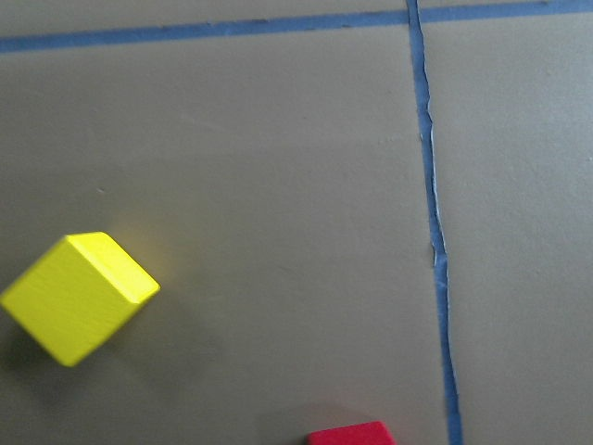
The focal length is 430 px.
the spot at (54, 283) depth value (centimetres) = 20.3
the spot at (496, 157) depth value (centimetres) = 27.0
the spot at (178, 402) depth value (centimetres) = 25.4
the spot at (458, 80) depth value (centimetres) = 26.9
